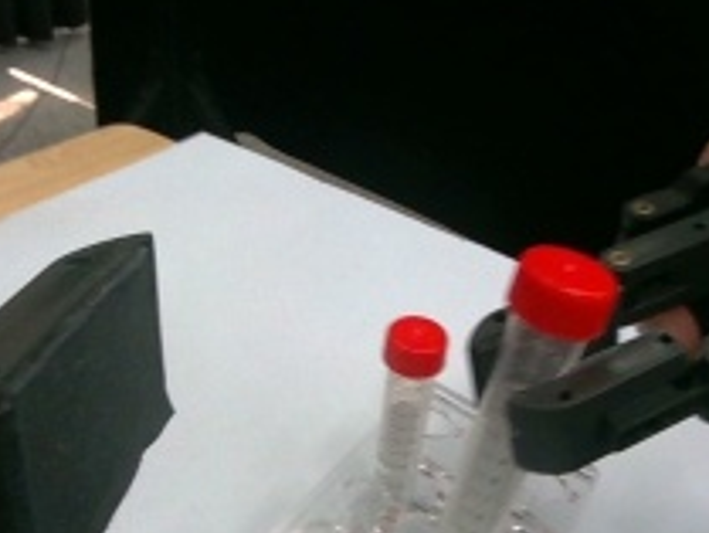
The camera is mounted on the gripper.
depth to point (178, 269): 474 millimeters
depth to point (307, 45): 1306 millimeters
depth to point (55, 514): 75 millimeters
